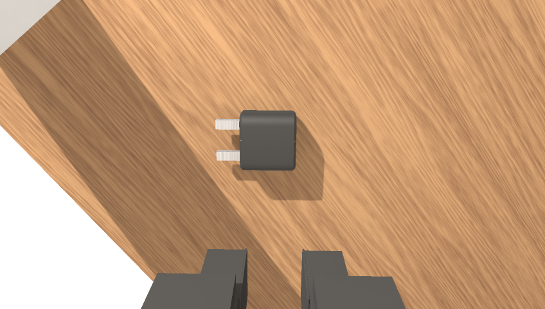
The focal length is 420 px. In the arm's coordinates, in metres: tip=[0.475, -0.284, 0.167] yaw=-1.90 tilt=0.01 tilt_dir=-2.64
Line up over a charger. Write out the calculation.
Charger: at (262, 140)
Going straight down, the gripper lands at: (274, 153)
Gap right in the image ≈ -0.007 m
Gap up in the image ≈ 0.009 m
Image right, in the arm's axes = (cos(yaw), sin(yaw)) = (cos(-1.90), sin(-1.90)) = (-0.323, -0.946)
Image up, in the arm's axes = (-sin(yaw), cos(yaw)) = (0.946, -0.323)
Move = gap right · image right + gap up · image up = -0.007 · (-0.323, -0.946) + 0.009 · (0.946, -0.323) = (0.011, 0.004) m
Target = tip + move = (0.475, -0.284) + (0.011, 0.004) = (0.486, -0.280) m
Length of the move = √(0.011² + 0.004²) = 0.012 m
Already lined up (within 0.02 m)? 0.012 < 0.02, so yes
